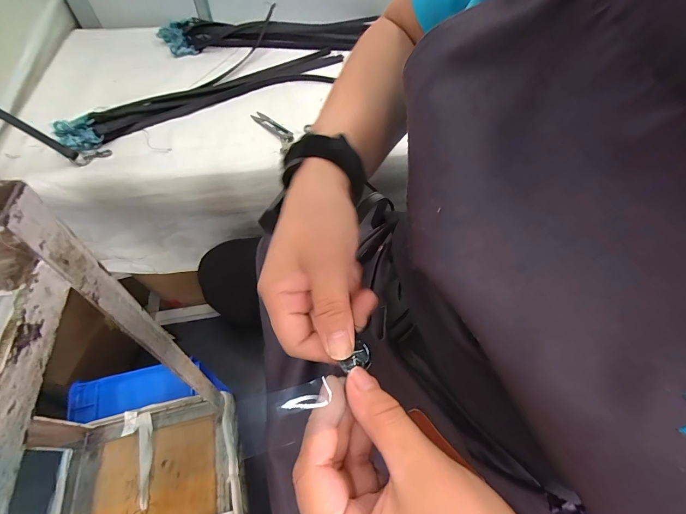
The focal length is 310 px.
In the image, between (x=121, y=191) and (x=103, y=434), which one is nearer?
(x=121, y=191)

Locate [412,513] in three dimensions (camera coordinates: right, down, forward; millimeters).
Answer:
(28, 101, 123)

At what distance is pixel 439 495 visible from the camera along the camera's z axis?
12.6cm

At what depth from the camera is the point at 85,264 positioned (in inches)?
7.01

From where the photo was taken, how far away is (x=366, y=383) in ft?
0.528

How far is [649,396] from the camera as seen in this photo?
3.72 inches

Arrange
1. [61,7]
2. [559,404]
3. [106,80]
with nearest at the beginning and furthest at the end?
[559,404]
[106,80]
[61,7]

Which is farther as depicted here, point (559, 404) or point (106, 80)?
point (106, 80)

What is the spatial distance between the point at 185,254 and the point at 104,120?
26.1 cm

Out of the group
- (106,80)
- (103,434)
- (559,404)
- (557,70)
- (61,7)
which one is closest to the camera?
(559,404)

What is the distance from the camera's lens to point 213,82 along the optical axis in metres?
0.601

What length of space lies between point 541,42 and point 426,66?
0.055m

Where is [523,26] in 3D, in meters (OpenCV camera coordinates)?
(0.085, -0.108, 0.146)

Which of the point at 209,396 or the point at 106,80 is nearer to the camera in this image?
the point at 209,396

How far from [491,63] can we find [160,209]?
1.660 ft

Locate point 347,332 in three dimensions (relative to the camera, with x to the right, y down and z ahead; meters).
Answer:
(0.003, 0.044, 0.179)

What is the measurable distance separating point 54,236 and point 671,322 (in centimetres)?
25.4

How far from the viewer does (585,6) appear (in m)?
0.132

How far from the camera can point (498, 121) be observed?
14.7 centimetres

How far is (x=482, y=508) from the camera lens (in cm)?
12.4

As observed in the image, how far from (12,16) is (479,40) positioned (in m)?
1.097

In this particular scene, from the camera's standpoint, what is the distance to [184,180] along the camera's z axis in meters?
0.463

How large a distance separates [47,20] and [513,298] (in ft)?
3.773
